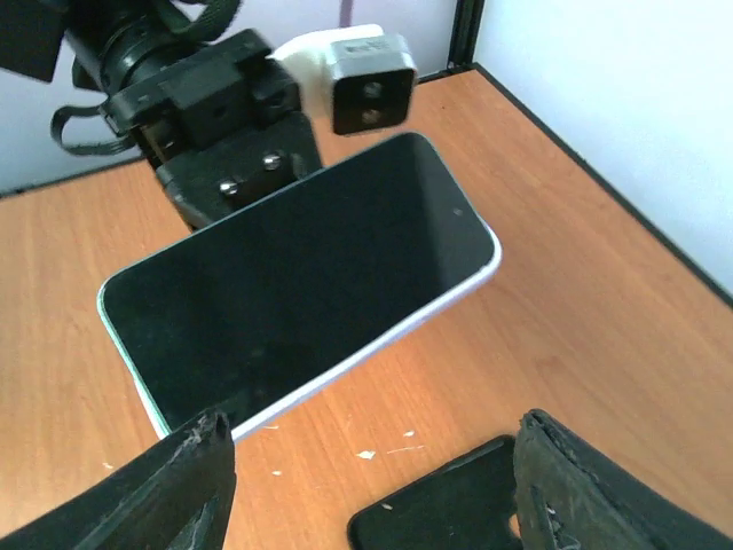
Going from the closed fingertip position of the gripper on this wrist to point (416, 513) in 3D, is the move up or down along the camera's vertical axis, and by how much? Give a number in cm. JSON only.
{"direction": "down", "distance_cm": 14.5}

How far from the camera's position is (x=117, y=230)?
481mm

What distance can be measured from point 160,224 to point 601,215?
0.490 m

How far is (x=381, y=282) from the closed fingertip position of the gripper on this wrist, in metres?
0.083

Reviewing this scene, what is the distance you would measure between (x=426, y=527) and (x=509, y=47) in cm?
62.1

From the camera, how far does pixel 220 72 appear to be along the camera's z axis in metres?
0.168

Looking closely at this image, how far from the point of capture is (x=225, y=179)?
17.7 centimetres

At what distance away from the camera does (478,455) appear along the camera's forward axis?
0.350m

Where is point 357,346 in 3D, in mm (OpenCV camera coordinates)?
(-3, 27, 165)

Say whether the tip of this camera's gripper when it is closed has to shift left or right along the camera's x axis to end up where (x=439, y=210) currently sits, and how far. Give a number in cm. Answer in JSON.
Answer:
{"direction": "right", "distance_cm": 2.9}

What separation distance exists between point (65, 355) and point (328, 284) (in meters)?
0.351

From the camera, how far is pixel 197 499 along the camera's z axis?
2.96 inches

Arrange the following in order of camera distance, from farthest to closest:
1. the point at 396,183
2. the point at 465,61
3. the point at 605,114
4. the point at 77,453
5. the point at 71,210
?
the point at 465,61 → the point at 605,114 → the point at 71,210 → the point at 77,453 → the point at 396,183

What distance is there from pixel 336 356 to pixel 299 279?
0.032m

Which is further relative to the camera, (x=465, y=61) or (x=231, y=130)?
(x=465, y=61)

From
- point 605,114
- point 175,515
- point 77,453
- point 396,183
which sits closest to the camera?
point 175,515

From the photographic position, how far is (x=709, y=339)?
0.415 meters

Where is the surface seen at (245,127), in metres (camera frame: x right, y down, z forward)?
(-0.050, -0.060, 0.185)

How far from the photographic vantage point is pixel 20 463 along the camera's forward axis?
34.7 centimetres

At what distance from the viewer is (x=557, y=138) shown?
592 millimetres

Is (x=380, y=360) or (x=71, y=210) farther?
(x=71, y=210)

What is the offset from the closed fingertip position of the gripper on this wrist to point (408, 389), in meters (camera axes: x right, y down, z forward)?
(0.035, 0.067, 0.291)

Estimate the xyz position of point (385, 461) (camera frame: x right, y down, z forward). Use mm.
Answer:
(15, 149, 353)

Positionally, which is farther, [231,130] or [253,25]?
[253,25]

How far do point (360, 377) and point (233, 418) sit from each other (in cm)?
24.7

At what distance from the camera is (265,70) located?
0.179 meters

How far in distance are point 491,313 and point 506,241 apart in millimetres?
93
